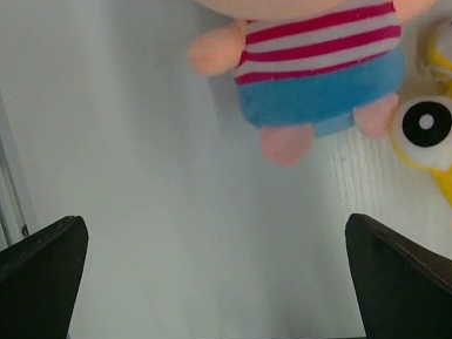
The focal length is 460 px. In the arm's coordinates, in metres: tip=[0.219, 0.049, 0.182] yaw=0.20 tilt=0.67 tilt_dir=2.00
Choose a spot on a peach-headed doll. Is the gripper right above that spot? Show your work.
Peach-headed doll: pixel (299, 17)
Where the gripper would land: (261, 143)
Offset right in the image ≈ 0.024 m
Offset up in the image ≈ 0.074 m
Image right, in the arm's axes = (cos(yaw), sin(yaw)) = (cos(0.20), sin(0.20)) = (0.980, 0.199)
Image up, in the arm's axes = (-sin(yaw), cos(yaw)) = (-0.199, 0.980)
Move = offset right * image right + offset up * image up = 0.024 * (0.980, 0.199) + 0.074 * (-0.199, 0.980) = (0.009, 0.077) m
New position = tip + move = (0.219, 0.049) + (0.009, 0.077) = (0.228, 0.126) m
Distance to move = sqrt(0.009^2 + 0.077^2) = 0.078 m
Lined up (within 0.02 m)? 0.078 >= 0.02, so no
